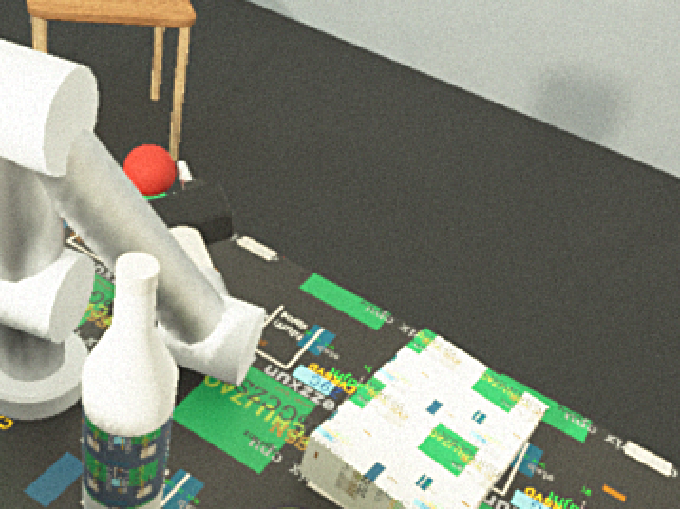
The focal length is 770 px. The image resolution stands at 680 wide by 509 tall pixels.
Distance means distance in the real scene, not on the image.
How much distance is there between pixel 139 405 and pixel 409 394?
34.2 centimetres

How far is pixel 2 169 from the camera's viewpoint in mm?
616

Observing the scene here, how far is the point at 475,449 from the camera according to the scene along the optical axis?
800 mm

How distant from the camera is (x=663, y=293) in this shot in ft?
7.981

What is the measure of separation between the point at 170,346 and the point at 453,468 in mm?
321

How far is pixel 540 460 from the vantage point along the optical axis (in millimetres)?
894

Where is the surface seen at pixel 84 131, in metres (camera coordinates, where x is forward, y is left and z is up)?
(0.641, 0.214, 0.102)

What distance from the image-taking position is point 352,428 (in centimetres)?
78.4

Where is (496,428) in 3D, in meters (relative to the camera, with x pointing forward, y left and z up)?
(0.830, -0.167, -0.187)

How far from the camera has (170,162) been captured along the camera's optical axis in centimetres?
97.9

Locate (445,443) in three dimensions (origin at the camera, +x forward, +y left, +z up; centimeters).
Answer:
(79.6, -10.9, -19.6)

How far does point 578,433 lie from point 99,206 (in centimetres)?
62.6

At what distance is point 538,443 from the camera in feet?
3.000

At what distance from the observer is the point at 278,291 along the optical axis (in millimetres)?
1020

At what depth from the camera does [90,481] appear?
66.6 centimetres
